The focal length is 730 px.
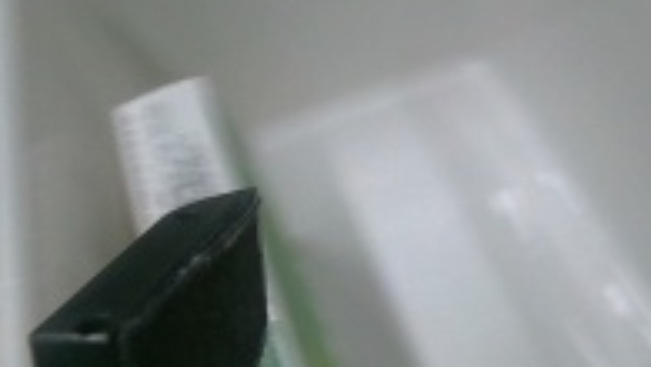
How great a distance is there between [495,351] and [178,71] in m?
0.171

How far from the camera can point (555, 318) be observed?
0.260 m

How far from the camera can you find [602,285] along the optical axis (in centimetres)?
26.4

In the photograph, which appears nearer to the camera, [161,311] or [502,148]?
[161,311]

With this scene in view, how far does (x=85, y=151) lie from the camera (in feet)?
0.811

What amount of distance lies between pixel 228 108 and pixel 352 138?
0.056 meters

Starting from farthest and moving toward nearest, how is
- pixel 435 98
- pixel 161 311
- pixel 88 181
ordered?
pixel 435 98
pixel 88 181
pixel 161 311

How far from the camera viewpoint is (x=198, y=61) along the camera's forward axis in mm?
315

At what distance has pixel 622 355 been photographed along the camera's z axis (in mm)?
245

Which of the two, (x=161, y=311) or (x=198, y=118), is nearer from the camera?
(x=161, y=311)

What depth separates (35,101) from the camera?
0.228 m

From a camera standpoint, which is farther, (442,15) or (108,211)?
(442,15)

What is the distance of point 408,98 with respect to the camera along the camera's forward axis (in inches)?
13.68

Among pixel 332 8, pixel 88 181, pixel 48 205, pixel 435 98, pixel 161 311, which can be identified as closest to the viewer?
pixel 161 311

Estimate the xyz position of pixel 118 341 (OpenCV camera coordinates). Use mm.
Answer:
(-18, 14, 67)

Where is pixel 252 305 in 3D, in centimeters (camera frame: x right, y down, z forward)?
(-0.9, 1.6, 9.6)

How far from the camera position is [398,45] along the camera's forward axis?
335mm

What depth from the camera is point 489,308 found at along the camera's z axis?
27.0 cm

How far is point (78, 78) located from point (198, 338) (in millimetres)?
208

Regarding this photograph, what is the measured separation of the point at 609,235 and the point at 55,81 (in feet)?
0.669

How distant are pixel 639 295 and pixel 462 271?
6.9cm

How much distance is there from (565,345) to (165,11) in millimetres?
198

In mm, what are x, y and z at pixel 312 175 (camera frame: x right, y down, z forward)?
(-5, -4, 331)
